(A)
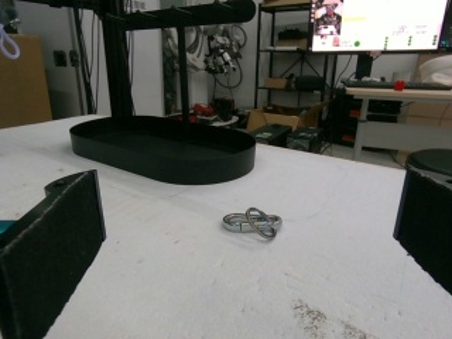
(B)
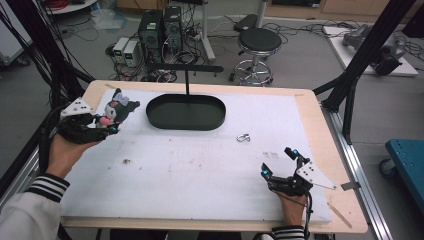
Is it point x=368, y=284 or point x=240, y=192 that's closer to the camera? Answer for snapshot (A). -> Point x=368, y=284, it seems.
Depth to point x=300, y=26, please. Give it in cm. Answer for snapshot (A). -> 319.3 centimeters, roughly.
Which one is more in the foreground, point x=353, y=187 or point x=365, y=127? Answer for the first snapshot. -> Point x=353, y=187.
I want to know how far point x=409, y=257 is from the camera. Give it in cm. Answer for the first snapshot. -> Roughly 22.7 centimeters from the viewpoint.
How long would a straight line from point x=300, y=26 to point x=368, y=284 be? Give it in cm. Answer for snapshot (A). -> Around 344.2 centimeters, point to point.
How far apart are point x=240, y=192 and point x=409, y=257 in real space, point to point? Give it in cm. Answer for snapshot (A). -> 15.9 centimeters
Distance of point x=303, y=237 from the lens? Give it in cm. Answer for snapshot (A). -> Around 24.8 centimeters.
